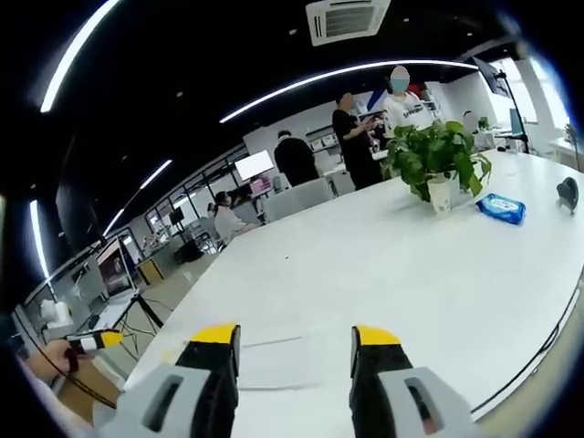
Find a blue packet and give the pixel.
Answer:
(501, 208)

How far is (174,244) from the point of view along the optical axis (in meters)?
4.073

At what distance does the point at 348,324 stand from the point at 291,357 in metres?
0.119

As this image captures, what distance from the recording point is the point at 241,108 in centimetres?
305.3

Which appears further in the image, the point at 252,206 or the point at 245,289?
the point at 252,206

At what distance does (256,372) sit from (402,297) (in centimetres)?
30.4

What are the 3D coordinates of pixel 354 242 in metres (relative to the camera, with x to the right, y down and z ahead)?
(0.195, 0.030, 0.590)

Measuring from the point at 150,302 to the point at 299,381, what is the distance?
3700 millimetres

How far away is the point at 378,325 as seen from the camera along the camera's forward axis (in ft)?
0.918

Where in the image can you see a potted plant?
(432, 164)

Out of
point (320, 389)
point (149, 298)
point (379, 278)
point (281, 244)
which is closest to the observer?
point (320, 389)

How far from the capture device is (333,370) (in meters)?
0.237

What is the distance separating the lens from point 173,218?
3660 mm

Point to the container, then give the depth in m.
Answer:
(276,360), 0.292 m

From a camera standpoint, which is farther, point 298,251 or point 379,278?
point 298,251

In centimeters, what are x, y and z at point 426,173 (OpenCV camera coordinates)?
(39.3, -17.4, 44.6)

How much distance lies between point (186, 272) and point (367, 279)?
3.732 meters

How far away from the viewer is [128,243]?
13.249ft

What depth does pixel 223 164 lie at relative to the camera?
14.165ft

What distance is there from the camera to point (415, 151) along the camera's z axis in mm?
458
